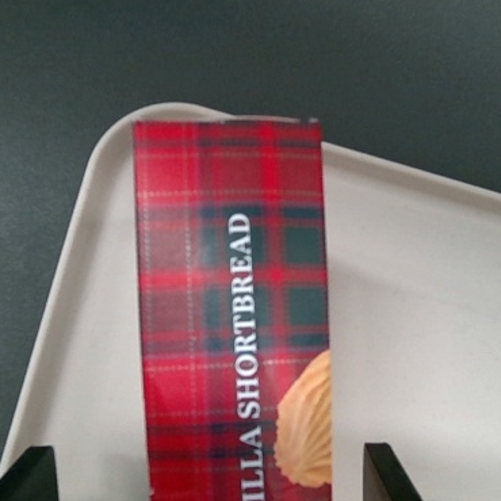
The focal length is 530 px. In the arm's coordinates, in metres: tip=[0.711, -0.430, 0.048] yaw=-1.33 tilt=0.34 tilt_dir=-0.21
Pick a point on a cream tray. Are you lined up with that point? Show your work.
Cream tray: pixel (485, 328)
Spot straight below the gripper: (205, 447)
Offset right in the image ≈ 0.123 m
Offset up in the image ≈ 0.038 m
Image right, in the arm's axes = (cos(yaw), sin(yaw)) = (cos(-1.33), sin(-1.33)) = (0.238, -0.971)
Image up, in the arm's axes = (-sin(yaw), cos(yaw)) = (0.971, 0.238)
Move = offset right · image right + offset up · image up = 0.123 · (0.238, -0.971) + 0.038 · (0.971, 0.238) = (0.066, -0.110) m
Goal = tip + move = (0.711, -0.430) + (0.066, -0.110) = (0.777, -0.540) m
Length of the move = √(0.066² + (-0.110)²) = 0.128 m
Lined up (within 0.02 m)? 0.128 ≥ 0.02, so no
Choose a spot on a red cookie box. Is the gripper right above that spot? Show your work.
Red cookie box: pixel (230, 355)
Spot straight below the gripper: (205, 447)
Offset right in the image ≈ 0.002 m
Offset up in the image ≈ 0.028 m
Image right, in the arm's axes = (cos(yaw), sin(yaw)) = (cos(-1.33), sin(-1.33)) = (0.238, -0.971)
Image up, in the arm's axes = (-sin(yaw), cos(yaw)) = (0.971, 0.238)
Move = offset right · image right + offset up · image up = 0.002 · (0.238, -0.971) + 0.028 · (0.971, 0.238) = (0.028, 0.005) m
Goal = tip + move = (0.711, -0.430) + (0.028, 0.005) = (0.739, -0.425) m
Length of the move = √(0.028² + 0.005²) = 0.028 m
Lined up (within 0.02 m)? 0.028 ≥ 0.02, so no
